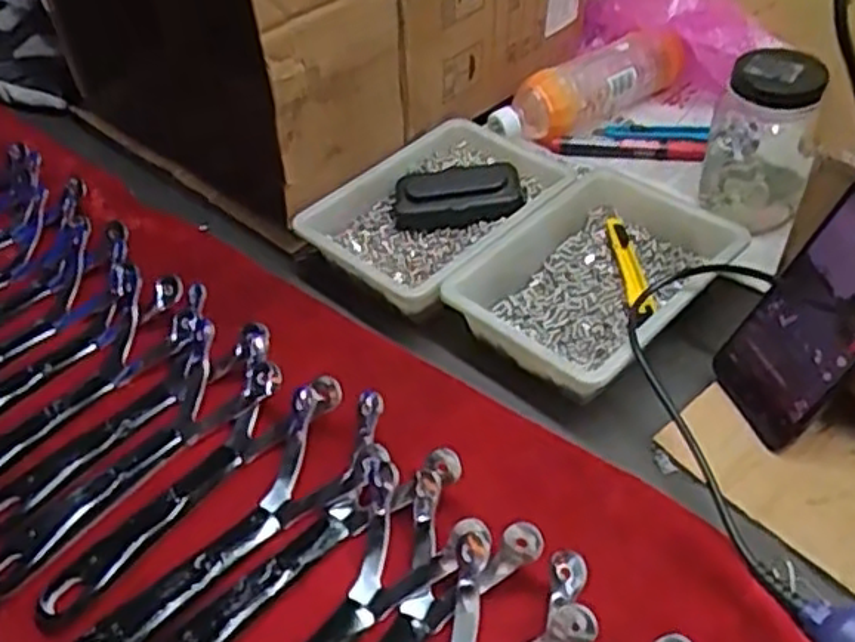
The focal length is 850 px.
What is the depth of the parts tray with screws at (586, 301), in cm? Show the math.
Endpoints: (668, 192), (505, 355)
Physical span ≈ 17.7 cm
Span in pixels = √((668 - 505)² + (355 - 192)²) = 231 px
Depth = focal length · physical span / span in pixels = 850 · 17.7 / 231 = 65.1 cm
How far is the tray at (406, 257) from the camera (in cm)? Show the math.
Endpoints: (292, 228), (576, 173)
Physical span ≈ 24.6 cm
Span in pixels = √((576 - 292)² + (228 - 173)²) = 289 px
Depth = focal length · physical span / span in pixels = 850 · 24.6 / 289 = 72.4 cm
